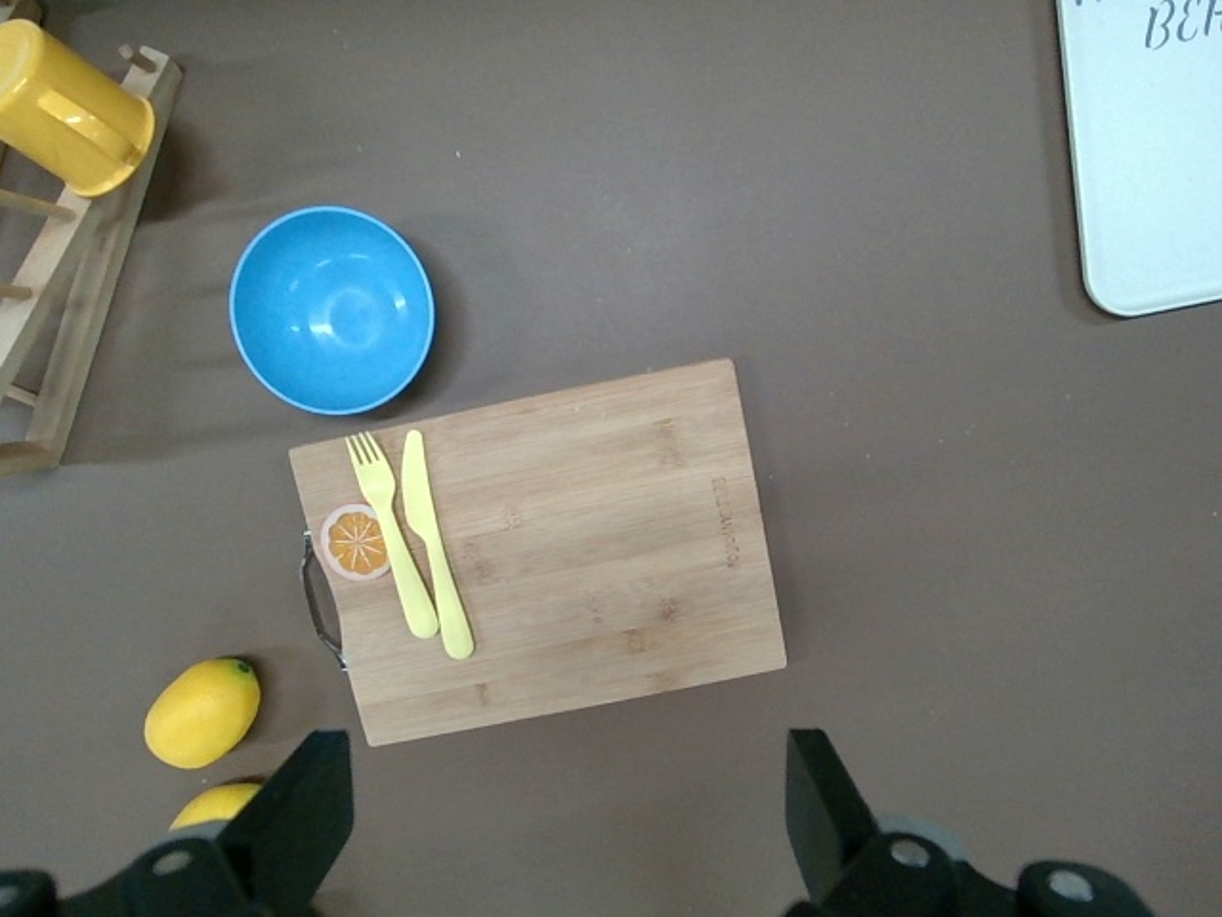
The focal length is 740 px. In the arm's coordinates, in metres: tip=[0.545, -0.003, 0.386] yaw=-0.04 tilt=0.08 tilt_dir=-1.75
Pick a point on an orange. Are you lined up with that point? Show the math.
Orange: at (354, 549)
Where the gripper would land: (609, 464)
Gap right in the image ≈ -0.188 m
Gap up in the image ≈ -0.059 m
Image right, in the arm's axes = (cos(yaw), sin(yaw)) = (cos(-0.04), sin(-0.04)) = (0.999, -0.040)
Image up, in the arm's axes = (-sin(yaw), cos(yaw)) = (0.040, 0.999)
Move = gap right × image right + gap up × image up = -0.188 × (0.999, -0.040) + (-0.059) × (0.040, 0.999) = (-0.190, -0.051) m
Target = tip + move = (0.545, -0.003) + (-0.190, -0.051) = (0.355, -0.054) m
Length of the move = √((-0.190)² + (-0.051)²) = 0.197 m
Lined up (within 0.02 m)? 0.197 ≥ 0.02, so no
